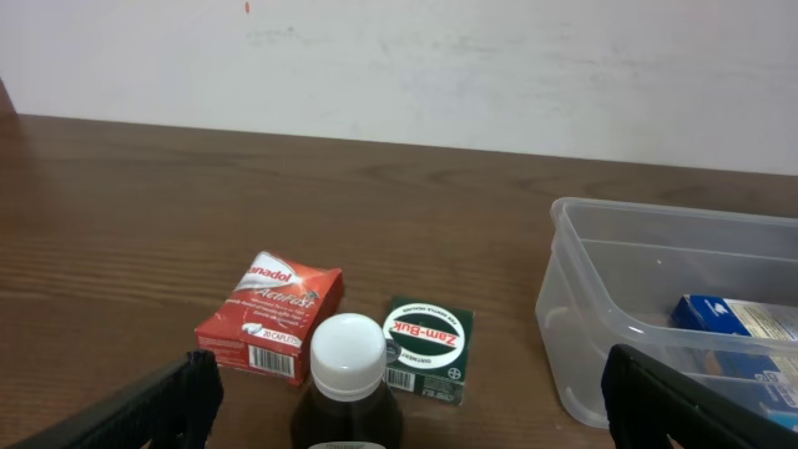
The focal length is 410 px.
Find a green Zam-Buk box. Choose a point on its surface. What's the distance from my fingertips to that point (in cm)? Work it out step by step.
Where the fingertips would meet: at (398, 368), depth ≈ 9.5 cm
Green Zam-Buk box: at (425, 328), depth ≈ 28.0 cm
Ahead = object depth - fingertip depth = 28.0 - 9.5 = 18.5 cm
Right of the fingertips ≈ 1.7 cm
Down from the fingertips ≈ 3.8 cm
Total distance = sqrt(ahead^2 + right^2 + down^2) = sqrt(18.5^2 + 1.7^2 + 3.8^2) = 19.0 cm
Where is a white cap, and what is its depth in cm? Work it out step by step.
Position in the image: (347, 344)
Edge pixels: (348, 313), (348, 400)
Apparent size = 400 - 313 = 87 px
Physical size ≈ 3.4 cm
Distance from the camera = focal length * physical size / apparent size = 410 * 3.4 / 87 = 16.0 cm
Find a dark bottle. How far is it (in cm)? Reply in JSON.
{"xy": [347, 415], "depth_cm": 16.4}
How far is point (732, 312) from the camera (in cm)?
30.8
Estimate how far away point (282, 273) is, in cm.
29.8
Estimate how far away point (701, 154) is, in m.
0.610
